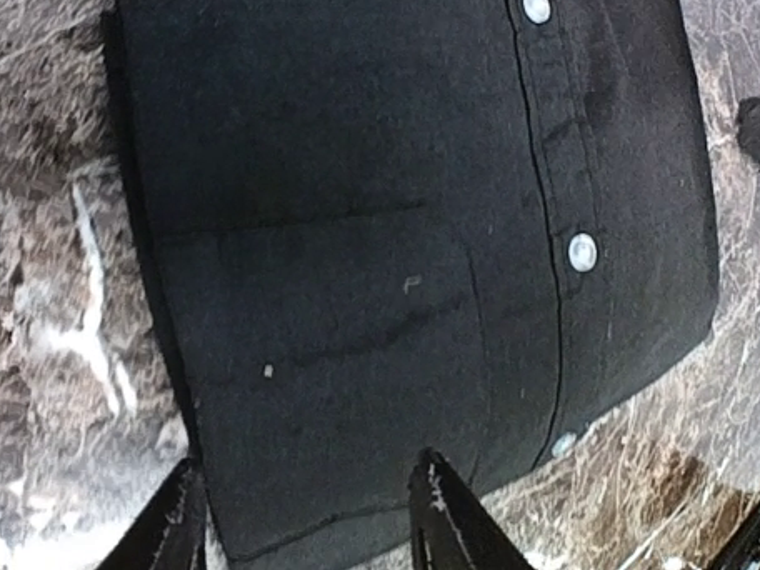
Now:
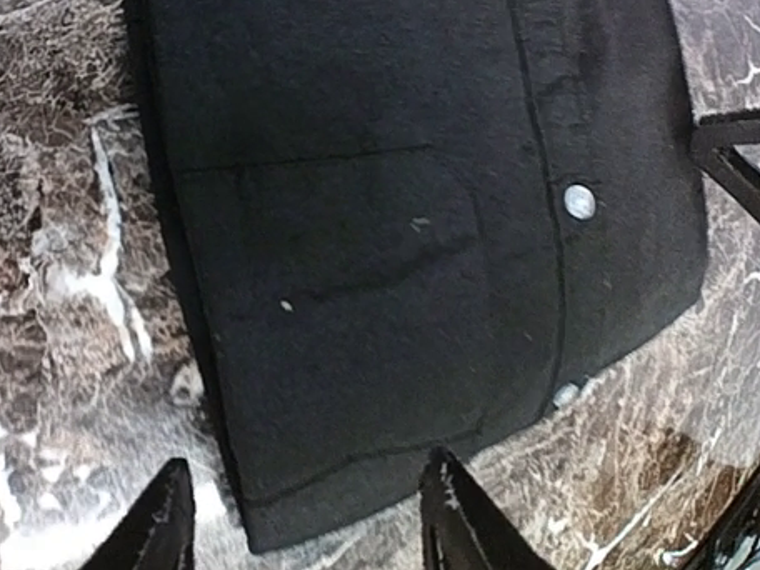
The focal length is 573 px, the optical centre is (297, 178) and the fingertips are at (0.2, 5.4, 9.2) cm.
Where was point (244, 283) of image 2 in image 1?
[225, 348]
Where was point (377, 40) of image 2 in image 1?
[369, 91]
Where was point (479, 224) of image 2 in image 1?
[474, 282]
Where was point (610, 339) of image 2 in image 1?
[612, 386]
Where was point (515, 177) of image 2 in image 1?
[514, 231]
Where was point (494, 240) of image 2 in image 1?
[489, 299]
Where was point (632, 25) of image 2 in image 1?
[644, 58]
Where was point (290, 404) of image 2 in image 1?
[273, 467]
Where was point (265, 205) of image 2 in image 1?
[247, 270]
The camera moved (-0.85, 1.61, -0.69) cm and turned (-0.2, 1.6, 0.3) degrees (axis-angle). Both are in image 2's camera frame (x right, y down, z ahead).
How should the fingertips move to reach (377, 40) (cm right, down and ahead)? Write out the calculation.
Match in image 1: (369, 91)
Lens distortion: small
Corrected for the turn = (369, 91) rotated by (0.2, -1.6, -0.3) degrees = (352, 89)
Disparity in y = 89 - 40 = 49 px
Pixels from centre = 89 - 178 = -89 px
Depth = (focal length * move down - pixels from centre * move ahead) / disparity = (573 * 1.61 - (-89) * (-0.69)) / 49 = (922.53 - 61.41) / 49 = 861.12 / 49 = 17.6 cm
Right of the camera ~ 2.5 cm
Down from the camera ~ -4.4 cm
Offset = (right, down, depth) - fingertips = (2.5, -4.4, 17.6) - (0.2, 5.4, 9.2) = (2.3, -9.8, 8.4) cm
Would the fingertips close on that exact spot? no
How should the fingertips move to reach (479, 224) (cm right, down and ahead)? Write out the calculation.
Match in image 1: (474, 282)
Lens distortion: small
Corrected for the turn = (474, 282) rotated by (0.2, -1.6, -0.3) degrees = (457, 278)
Disparity in y = 278 - 224 = 54 px
Pixels from centre = 278 - 178 = 100 px
Depth = (focal length * move down - pixels from centre * move ahead) / disparity = (573 * 1.61 - 100 * (-0.69)) / 54 = (922.53 - (-69)) / 54 = 991.53 / 54 = 18.4 cm
Right of the camera ~ 6.1 cm
Down from the camera ~ 1.5 cm
Offset = (right, down, depth) - fingertips = (6.1, 1.5, 18.4) - (0.2, 5.4, 9.2) = (5.9, -3.9, 9.2) cm
Would the fingertips close on that exact spot? no
